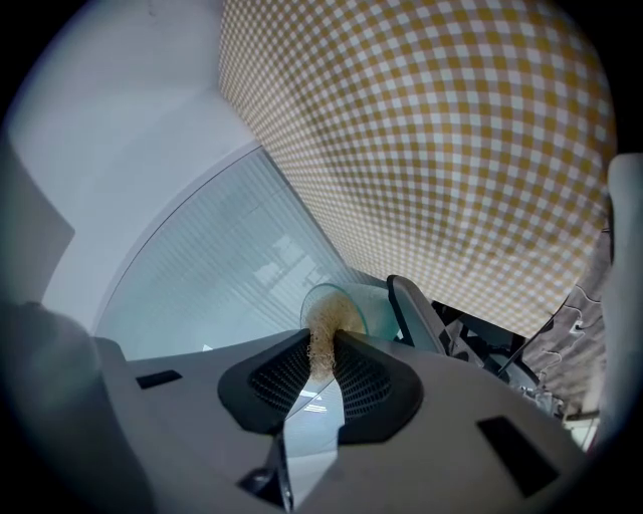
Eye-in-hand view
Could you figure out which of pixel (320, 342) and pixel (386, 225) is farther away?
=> pixel (386, 225)
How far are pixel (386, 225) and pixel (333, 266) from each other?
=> 37.3 centimeters
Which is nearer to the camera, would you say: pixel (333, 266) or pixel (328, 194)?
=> pixel (328, 194)
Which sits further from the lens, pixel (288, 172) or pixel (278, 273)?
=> pixel (278, 273)
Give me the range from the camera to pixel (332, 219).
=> 42.8 centimeters
